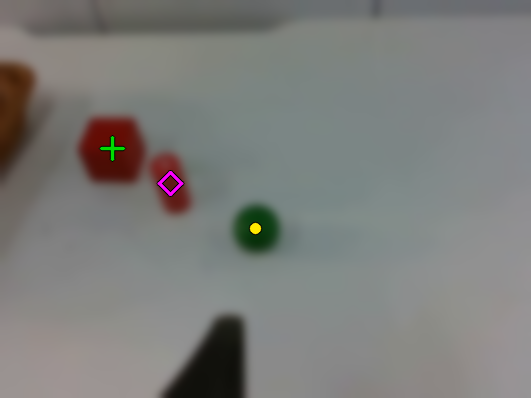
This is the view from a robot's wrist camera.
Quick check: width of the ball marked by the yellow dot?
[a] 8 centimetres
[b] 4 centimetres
[b] 4 centimetres
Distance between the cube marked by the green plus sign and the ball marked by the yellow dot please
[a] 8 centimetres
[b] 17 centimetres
[b] 17 centimetres
